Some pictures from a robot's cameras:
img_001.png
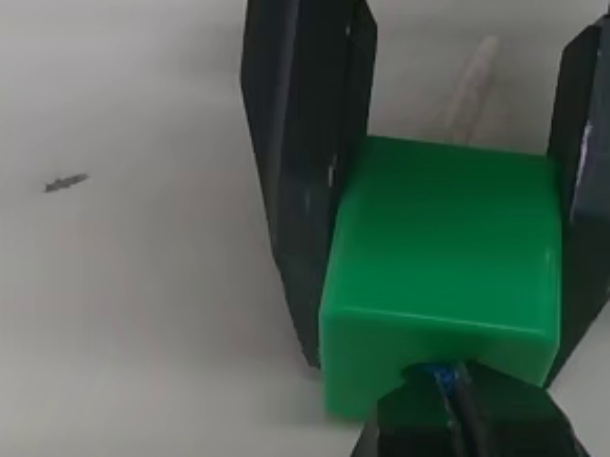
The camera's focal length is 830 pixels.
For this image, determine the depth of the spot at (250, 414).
Approx. 0.113 metres.
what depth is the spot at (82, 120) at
Approx. 0.156 metres.
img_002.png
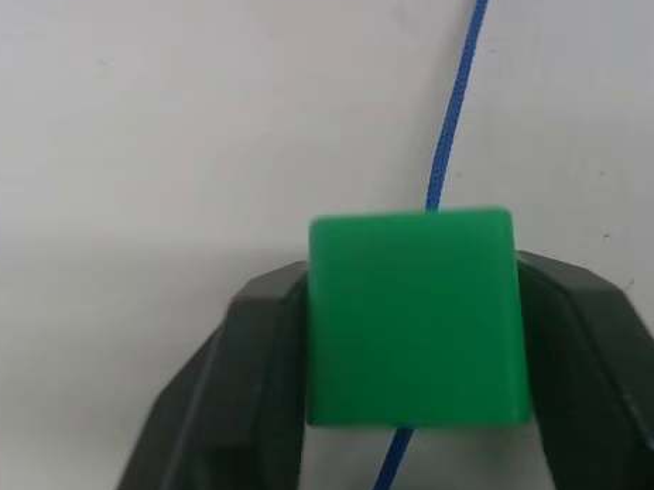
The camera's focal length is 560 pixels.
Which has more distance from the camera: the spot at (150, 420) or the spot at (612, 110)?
The spot at (612, 110).
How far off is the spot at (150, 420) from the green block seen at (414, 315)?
Approx. 0.036 metres.
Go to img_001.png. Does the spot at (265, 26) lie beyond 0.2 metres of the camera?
No.
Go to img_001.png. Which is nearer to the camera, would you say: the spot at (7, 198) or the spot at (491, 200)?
The spot at (491, 200).
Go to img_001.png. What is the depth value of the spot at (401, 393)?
Approx. 0.089 metres.
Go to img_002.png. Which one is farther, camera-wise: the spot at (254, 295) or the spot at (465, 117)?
The spot at (465, 117).
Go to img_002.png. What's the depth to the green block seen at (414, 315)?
Approx. 0.077 metres.
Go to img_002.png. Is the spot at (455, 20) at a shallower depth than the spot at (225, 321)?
No.
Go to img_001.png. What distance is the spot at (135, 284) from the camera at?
Approx. 0.130 metres.
